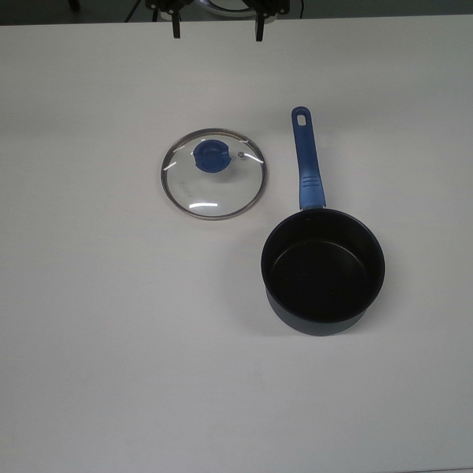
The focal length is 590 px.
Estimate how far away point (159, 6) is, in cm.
62.2
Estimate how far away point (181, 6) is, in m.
0.616
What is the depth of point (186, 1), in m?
0.604
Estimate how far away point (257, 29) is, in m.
0.654
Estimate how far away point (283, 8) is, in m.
0.628
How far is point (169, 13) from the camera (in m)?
0.623
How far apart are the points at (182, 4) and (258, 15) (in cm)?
8.1
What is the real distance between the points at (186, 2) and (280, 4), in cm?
9.9
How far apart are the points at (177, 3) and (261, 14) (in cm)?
9.0
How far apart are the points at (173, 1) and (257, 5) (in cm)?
8.8
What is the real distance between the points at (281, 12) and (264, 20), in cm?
2.5
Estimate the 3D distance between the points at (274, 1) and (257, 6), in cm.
2.1
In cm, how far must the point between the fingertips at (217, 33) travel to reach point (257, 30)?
4.8
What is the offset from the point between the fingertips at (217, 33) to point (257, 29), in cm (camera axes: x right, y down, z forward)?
4.6, 0.1, -1.7
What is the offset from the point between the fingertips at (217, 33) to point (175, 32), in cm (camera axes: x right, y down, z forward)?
-4.4, 0.5, -2.0
